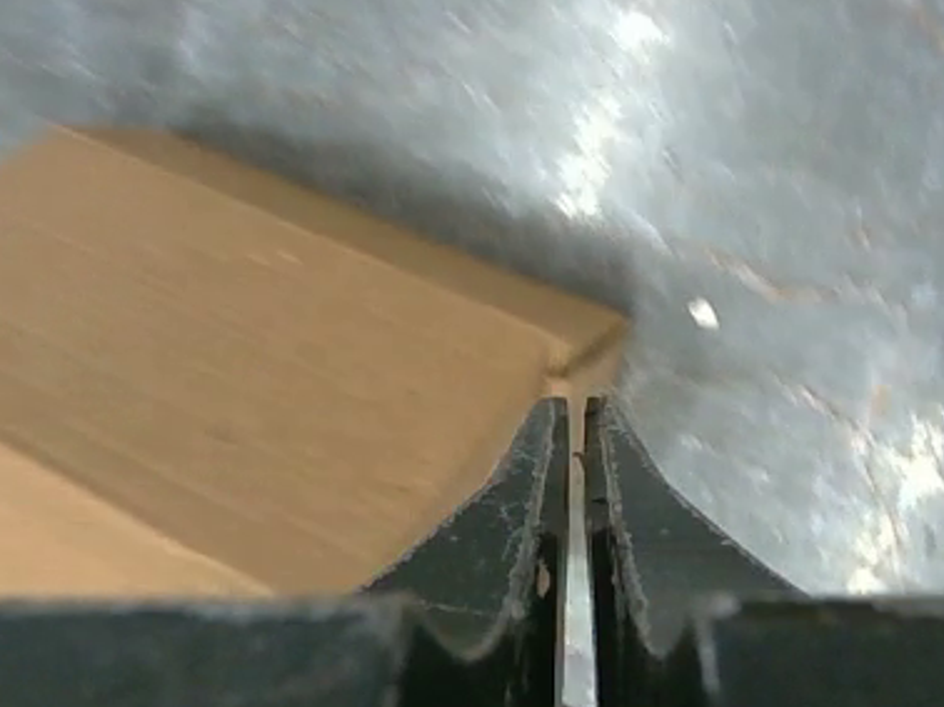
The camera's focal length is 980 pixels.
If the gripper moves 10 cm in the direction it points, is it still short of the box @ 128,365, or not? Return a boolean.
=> false
